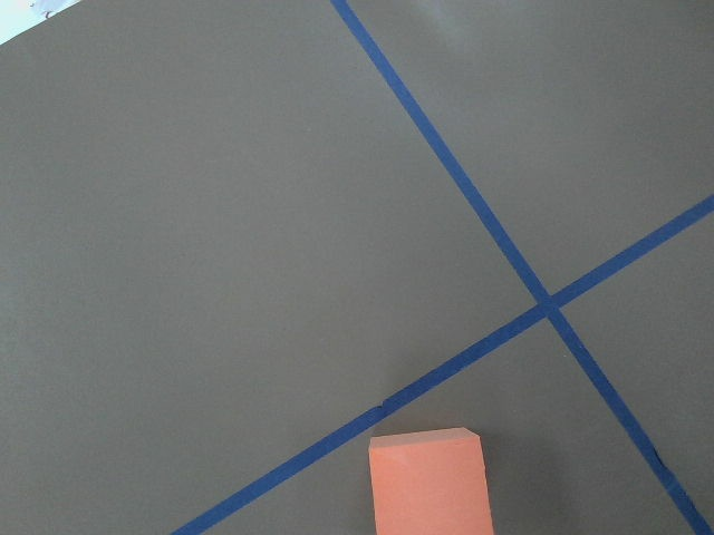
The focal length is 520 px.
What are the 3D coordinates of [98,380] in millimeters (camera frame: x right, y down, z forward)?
(-181, 78, 362)

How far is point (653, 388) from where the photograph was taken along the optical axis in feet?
1.130

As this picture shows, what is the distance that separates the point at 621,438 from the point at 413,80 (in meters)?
0.292

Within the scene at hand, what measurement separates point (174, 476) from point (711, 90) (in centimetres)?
47.3

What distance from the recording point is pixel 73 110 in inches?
15.84

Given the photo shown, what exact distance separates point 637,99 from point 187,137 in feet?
1.108

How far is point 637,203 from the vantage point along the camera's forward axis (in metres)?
0.369

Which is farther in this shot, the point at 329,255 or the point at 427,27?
the point at 427,27

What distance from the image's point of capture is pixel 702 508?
329 millimetres

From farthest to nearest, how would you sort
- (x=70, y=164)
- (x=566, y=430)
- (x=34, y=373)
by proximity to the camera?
(x=70, y=164) → (x=34, y=373) → (x=566, y=430)

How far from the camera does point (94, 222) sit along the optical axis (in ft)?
1.261

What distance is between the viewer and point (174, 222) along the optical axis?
0.381 m

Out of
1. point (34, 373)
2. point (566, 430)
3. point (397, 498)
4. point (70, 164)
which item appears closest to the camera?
point (397, 498)

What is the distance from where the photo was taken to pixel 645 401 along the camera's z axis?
1.126 feet

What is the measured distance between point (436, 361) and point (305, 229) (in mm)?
132

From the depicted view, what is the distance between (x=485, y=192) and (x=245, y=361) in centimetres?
20.9

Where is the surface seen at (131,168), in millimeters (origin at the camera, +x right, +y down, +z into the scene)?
(-171, -76, 391)

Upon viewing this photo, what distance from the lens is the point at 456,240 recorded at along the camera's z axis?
36.9 centimetres

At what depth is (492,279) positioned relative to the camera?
36.3cm

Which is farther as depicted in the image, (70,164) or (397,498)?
(70,164)

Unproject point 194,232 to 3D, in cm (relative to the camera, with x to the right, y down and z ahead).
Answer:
(-11.9, -2.7, 37.9)

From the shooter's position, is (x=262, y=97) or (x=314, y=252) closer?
(x=314, y=252)

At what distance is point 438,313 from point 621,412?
0.136 m
